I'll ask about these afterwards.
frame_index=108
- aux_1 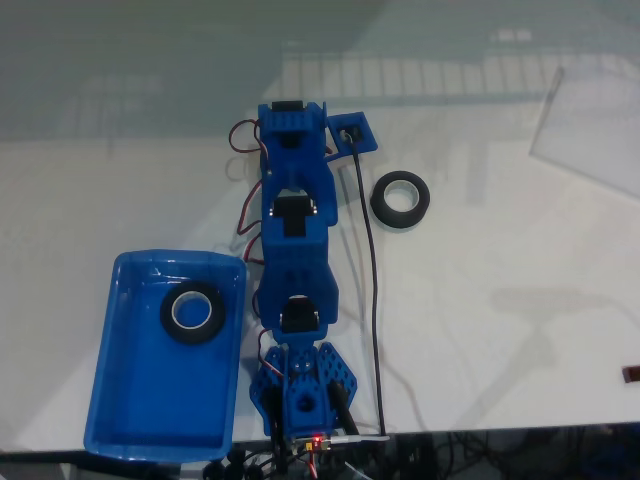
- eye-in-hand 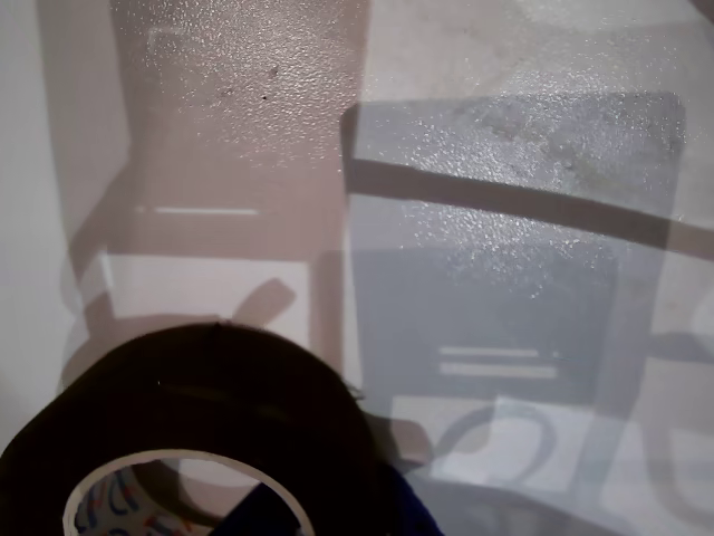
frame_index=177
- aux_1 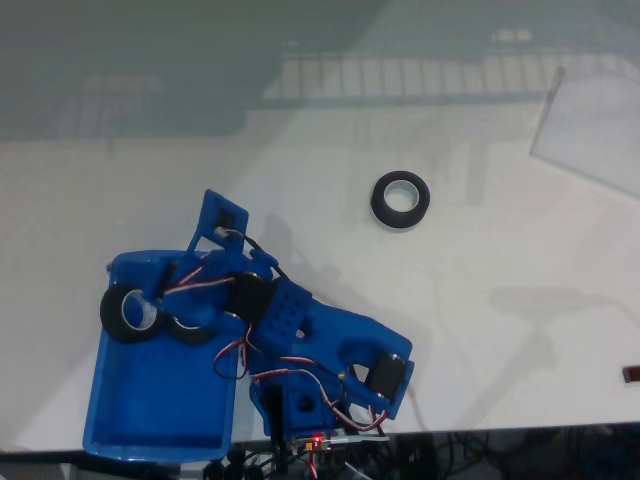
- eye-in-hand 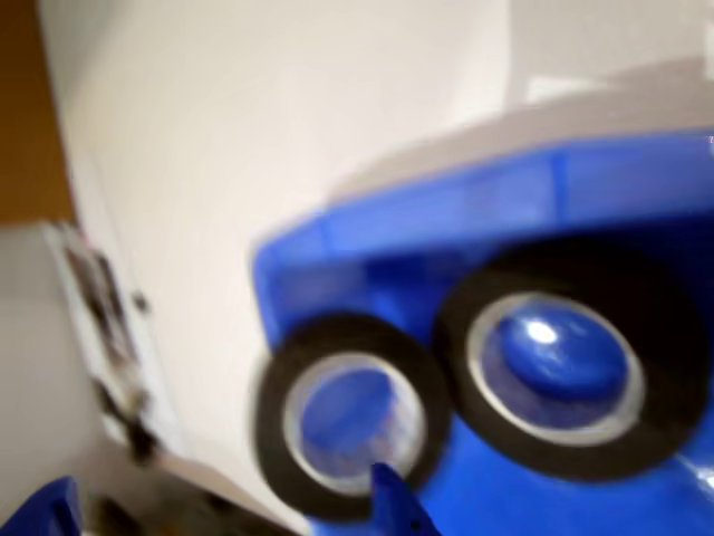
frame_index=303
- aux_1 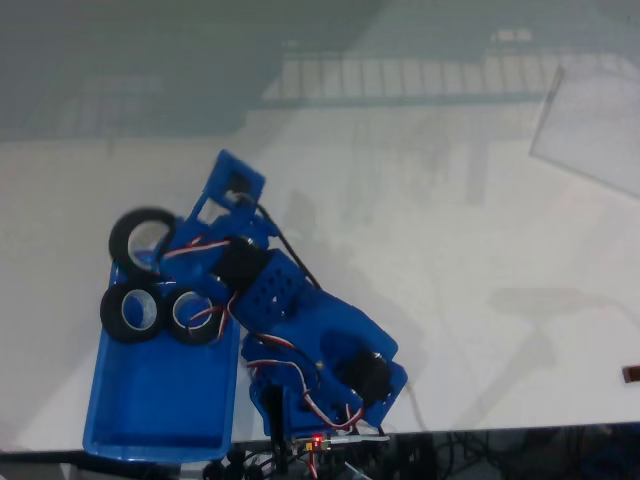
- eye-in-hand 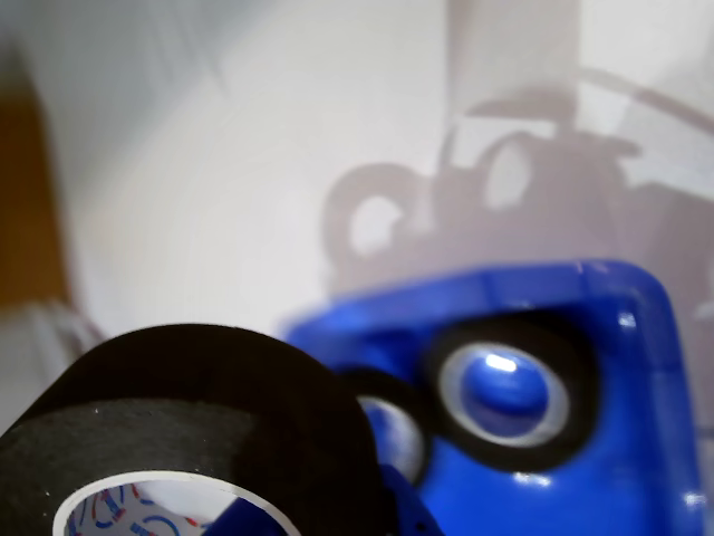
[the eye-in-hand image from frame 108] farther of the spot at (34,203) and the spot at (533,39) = the spot at (34,203)
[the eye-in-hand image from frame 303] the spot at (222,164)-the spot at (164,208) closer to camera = the spot at (222,164)
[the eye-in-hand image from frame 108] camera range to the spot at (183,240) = 81 millimetres
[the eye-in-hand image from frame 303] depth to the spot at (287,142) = 217 millimetres
